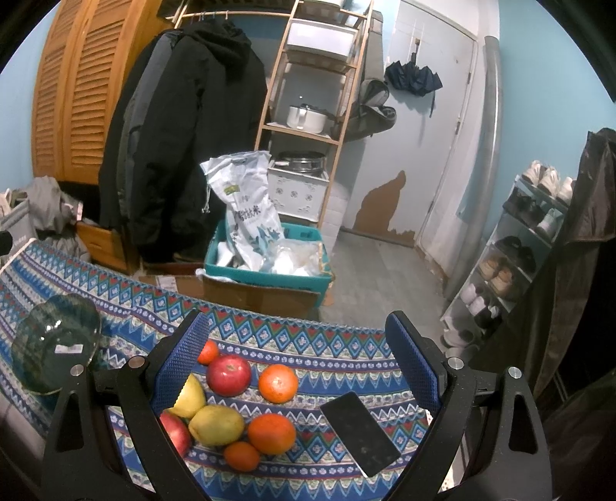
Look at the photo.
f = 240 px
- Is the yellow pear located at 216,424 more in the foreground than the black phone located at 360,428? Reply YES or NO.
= YES.
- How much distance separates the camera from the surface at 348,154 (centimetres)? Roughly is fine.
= 107
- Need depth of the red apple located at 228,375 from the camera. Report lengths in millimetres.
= 302
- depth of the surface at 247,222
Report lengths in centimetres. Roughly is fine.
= 65
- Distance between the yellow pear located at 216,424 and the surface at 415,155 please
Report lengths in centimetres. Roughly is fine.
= 183
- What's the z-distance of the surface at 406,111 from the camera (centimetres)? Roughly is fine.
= 133
